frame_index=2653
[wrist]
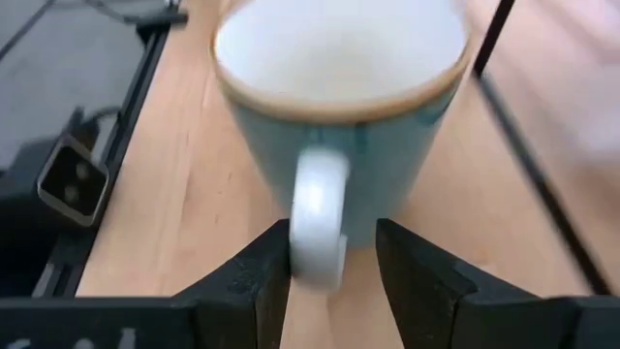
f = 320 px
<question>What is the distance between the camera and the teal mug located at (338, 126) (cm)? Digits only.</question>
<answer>9.5</answer>
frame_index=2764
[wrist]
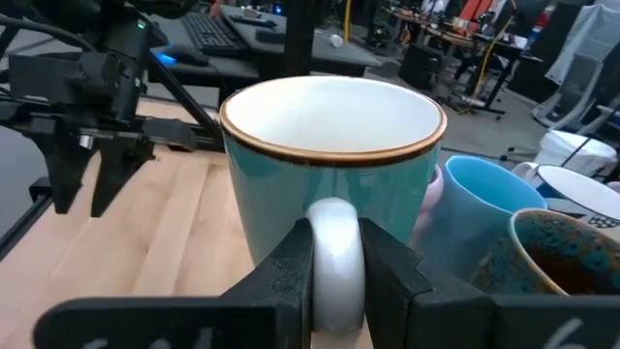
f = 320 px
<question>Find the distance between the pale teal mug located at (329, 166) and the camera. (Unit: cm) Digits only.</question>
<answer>10.3</answer>
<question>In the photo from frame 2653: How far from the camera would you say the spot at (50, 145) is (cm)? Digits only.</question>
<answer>18.4</answer>
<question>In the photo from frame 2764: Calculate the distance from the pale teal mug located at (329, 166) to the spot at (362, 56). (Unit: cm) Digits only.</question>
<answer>107.1</answer>
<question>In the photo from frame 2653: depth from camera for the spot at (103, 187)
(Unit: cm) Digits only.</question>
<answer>21.3</answer>
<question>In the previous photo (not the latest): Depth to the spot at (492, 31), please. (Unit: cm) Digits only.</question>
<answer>24.3</answer>
